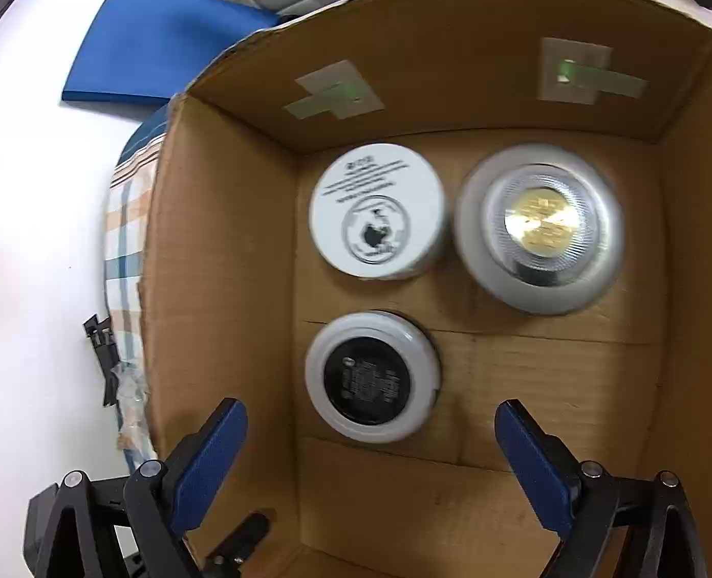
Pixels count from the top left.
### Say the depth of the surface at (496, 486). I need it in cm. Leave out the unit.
15.1

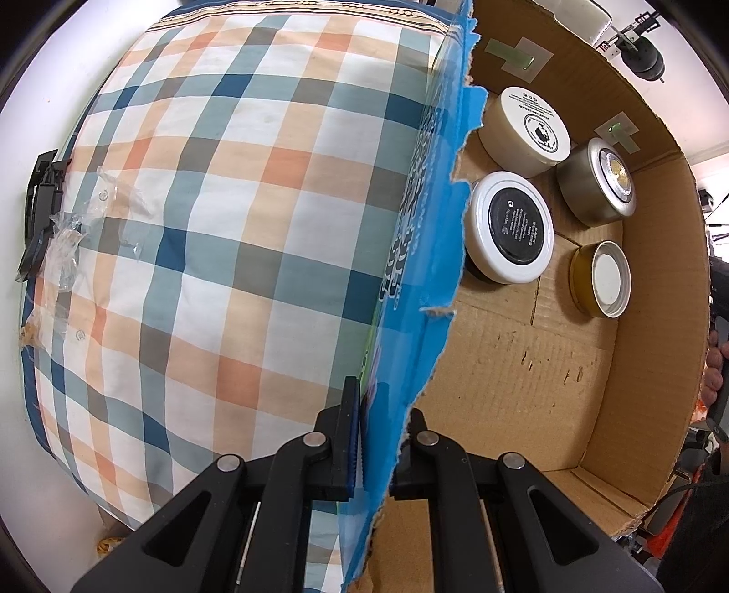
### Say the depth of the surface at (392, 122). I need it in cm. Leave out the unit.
17.5

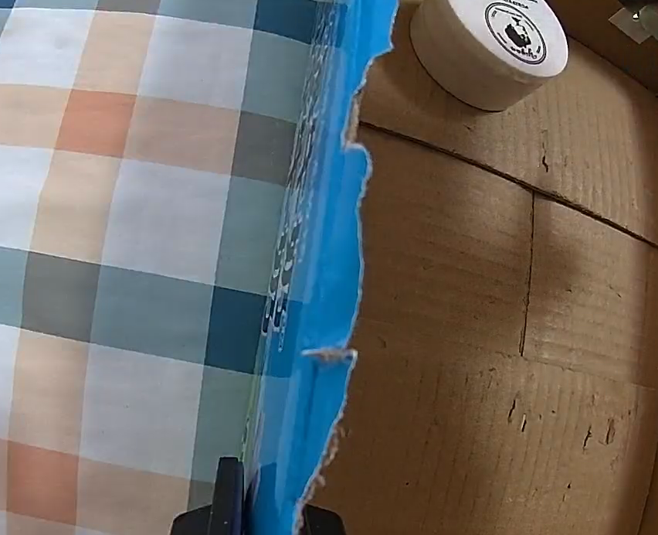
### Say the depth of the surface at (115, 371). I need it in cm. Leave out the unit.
16.1

